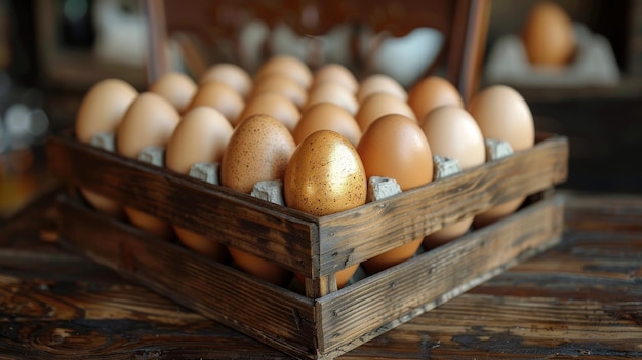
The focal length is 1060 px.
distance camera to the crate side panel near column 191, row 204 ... 67.4 cm
